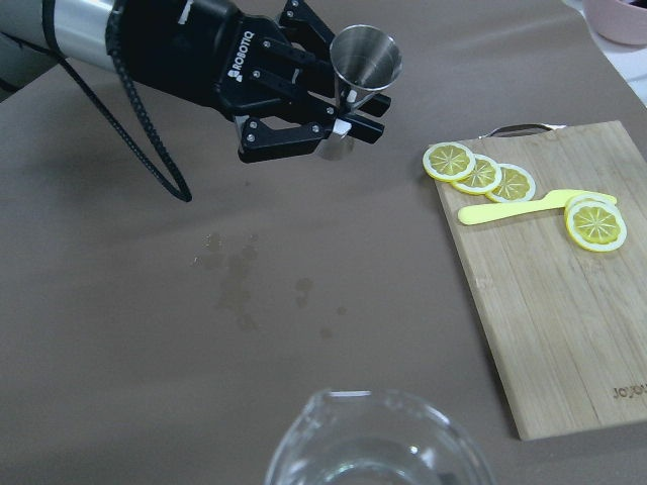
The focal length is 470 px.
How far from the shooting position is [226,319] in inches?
18.29

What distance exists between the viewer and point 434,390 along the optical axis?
42.3 cm

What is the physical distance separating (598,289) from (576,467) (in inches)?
6.48

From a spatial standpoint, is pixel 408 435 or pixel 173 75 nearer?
pixel 173 75

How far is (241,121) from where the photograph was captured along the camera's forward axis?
32.4 centimetres

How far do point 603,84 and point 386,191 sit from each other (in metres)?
0.344

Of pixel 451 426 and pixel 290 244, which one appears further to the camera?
pixel 290 244

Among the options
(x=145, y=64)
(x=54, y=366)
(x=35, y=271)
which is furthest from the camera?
(x=35, y=271)

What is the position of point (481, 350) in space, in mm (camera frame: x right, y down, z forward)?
(148, 103, 441)

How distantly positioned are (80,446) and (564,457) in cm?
41.5

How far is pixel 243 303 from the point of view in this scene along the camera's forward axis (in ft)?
1.550

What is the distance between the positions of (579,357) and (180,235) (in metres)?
0.415

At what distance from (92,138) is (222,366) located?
356 mm

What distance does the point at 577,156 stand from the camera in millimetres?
536

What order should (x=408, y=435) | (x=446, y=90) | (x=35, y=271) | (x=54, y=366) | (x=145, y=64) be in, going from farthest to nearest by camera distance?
(x=446, y=90) > (x=35, y=271) > (x=54, y=366) > (x=408, y=435) > (x=145, y=64)

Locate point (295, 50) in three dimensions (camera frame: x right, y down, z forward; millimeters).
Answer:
(-20, -133, 326)

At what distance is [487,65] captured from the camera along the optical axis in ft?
2.124

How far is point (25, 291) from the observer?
487 mm

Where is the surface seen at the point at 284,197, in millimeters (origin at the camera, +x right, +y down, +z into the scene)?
(-46, -50, 541)

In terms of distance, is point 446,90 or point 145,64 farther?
point 446,90

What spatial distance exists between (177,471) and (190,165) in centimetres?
33.9

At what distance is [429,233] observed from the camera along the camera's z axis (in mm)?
509

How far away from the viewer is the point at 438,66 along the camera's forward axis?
649 millimetres
